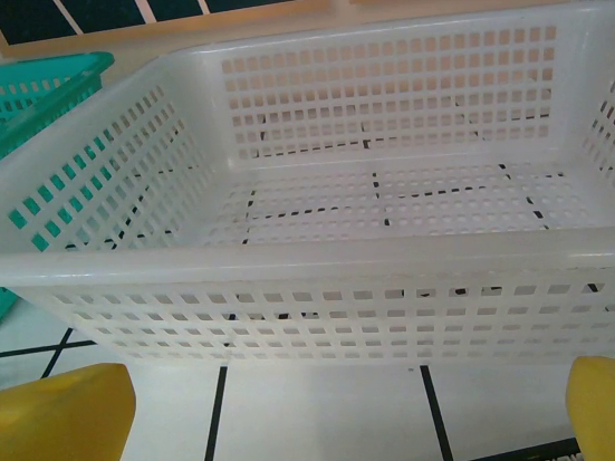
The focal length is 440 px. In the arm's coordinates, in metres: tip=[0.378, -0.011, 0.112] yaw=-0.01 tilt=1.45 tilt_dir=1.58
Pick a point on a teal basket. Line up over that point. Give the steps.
Teal basket: pixel (22, 116)
Spot straight below the gripper: below the image
Gap right in the image ≈ -0.197 m
Gap up in the image ≈ 0.202 m
Image right, in the arm's axes = (cos(yaw), sin(yaw)) = (cos(-0.01), sin(-0.01)) = (1.000, -0.010)
Image up, in the arm's axes = (-sin(yaw), cos(yaw)) = (0.010, 1.000)
Move = gap right × image right + gap up × image up = -0.197 × (1.000, -0.010) + 0.202 × (0.010, 1.000) = (-0.195, 0.204) m
Goal = tip + move = (0.378, -0.011) + (-0.195, 0.204) = (0.183, 0.193) m
Length of the move = √((-0.195)² + 0.204²) = 0.282 m
Already lined up (within 0.02 m)? 0.282 ≥ 0.02, so no
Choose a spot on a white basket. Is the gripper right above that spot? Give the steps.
White basket: pixel (306, 197)
Spot straight below the gripper: below the image
Gap right in the image ≈ -0.037 m
Gap up in the image ≈ 0.234 m
Image right, in the arm's axes = (cos(yaw), sin(yaw)) = (cos(-0.01), sin(-0.01)) = (1.000, -0.010)
Image up, in the arm's axes = (-sin(yaw), cos(yaw)) = (0.010, 1.000)
Move = gap right × image right + gap up × image up = -0.037 × (1.000, -0.010) + 0.234 × (0.010, 1.000) = (-0.035, 0.234) m
Goal = tip + move = (0.378, -0.011) + (-0.035, 0.234) = (0.343, 0.223) m
Length of the move = √((-0.035)² + 0.234²) = 0.237 m
Lined up (within 0.02 m)? 0.237 ≥ 0.02, so no
